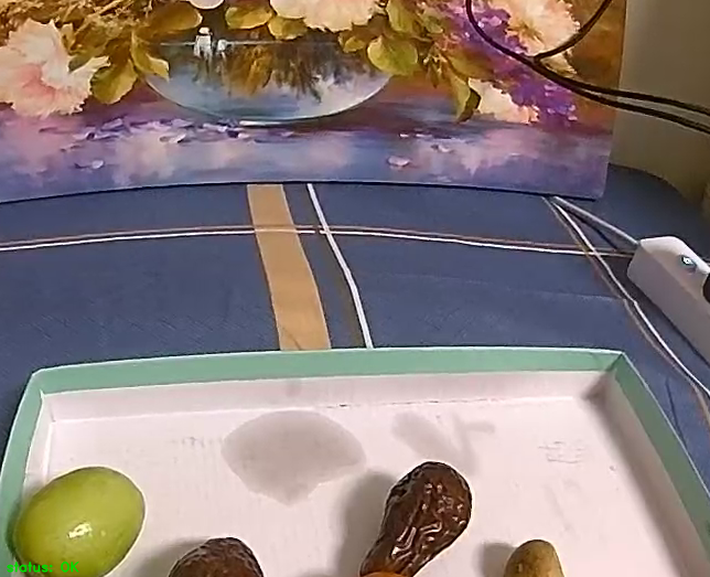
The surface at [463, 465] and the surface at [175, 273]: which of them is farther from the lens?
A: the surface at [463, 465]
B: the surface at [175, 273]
B
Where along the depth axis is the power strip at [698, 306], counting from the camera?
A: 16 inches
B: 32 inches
A
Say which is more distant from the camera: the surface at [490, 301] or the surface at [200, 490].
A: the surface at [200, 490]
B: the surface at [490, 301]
B
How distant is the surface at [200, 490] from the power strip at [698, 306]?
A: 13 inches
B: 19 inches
A
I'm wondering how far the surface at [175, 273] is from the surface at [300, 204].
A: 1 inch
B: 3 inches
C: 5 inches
C
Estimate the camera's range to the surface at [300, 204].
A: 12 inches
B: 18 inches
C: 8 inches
B
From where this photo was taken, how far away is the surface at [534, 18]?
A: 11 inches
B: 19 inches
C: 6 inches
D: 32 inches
B
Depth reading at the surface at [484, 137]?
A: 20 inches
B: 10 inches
A
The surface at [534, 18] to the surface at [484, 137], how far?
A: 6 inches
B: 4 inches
B
